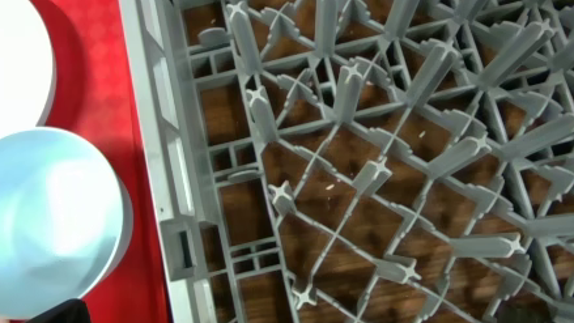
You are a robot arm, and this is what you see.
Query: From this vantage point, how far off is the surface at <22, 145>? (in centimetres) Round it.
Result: 28
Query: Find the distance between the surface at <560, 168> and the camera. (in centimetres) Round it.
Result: 27
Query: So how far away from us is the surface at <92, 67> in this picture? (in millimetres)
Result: 332
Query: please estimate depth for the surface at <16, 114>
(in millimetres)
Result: 326
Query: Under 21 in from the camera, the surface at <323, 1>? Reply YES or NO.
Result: YES
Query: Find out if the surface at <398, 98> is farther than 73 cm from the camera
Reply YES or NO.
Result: NO
